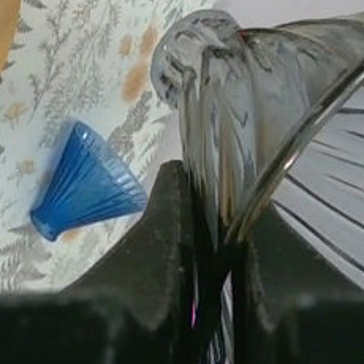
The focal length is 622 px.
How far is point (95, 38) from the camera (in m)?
0.501
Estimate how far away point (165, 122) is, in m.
0.695
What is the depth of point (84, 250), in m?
0.643
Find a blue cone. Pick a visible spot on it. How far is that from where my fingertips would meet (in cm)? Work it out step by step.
Where the fingertips would meet: at (211, 168), depth ~ 14.9 cm
Blue cone: at (84, 181), depth ~ 51.3 cm
Forward = object depth - fingertip depth = 51.3 - 14.9 = 36.4 cm
Right of the fingertips ~ -11.0 cm
Down from the fingertips ~ 5.3 cm
Total distance = sqrt(forward**2 + right**2 + down**2) = sqrt(36.4**2 + (-11.0)**2 + 5.3**2) = 38.4 cm
